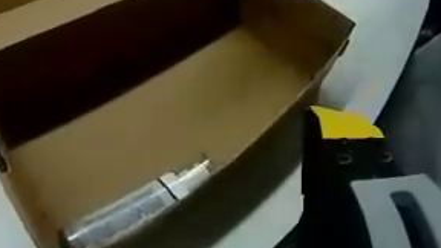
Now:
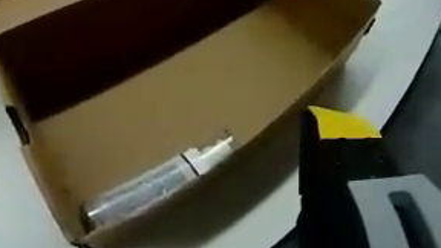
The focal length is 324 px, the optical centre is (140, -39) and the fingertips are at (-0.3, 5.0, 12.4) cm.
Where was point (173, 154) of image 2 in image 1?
[151, 178]
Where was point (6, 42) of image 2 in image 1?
out of view
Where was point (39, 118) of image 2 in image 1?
[15, 145]
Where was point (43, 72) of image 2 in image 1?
[19, 99]
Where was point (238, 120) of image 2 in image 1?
[214, 144]
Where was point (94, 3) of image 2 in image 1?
[69, 29]
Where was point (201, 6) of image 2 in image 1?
[175, 31]
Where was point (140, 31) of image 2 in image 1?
[115, 56]
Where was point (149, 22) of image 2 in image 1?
[123, 47]
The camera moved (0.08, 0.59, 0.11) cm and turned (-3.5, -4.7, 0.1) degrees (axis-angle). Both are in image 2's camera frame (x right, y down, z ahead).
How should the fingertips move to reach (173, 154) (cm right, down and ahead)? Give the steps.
Match in image 1: (151, 178)
Lens distortion: too large to triangulate
Depth by eye ≈ 22.1 cm
Right of the camera ≈ 2.6 cm
Down from the camera ≈ 15.1 cm
Offset = (right, down, depth) − fingertips = (2.6, 15.1, 22.1) − (-0.3, 5.0, 12.4) = (2.9, 10.1, 9.7) cm
Between the fingers? no
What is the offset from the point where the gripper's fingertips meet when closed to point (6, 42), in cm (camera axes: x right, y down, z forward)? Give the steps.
Match in image 1: out of view, so can't triangulate
Depth by eye ≈ 21.8 cm
Right of the camera ≈ -9.8 cm
Down from the camera ≈ 5.9 cm
Offset = (right, down, depth) − fingertips = (-9.8, 5.9, 21.8) − (-0.3, 5.0, 12.4) = (-9.5, 0.9, 9.4) cm
Between the fingers? no
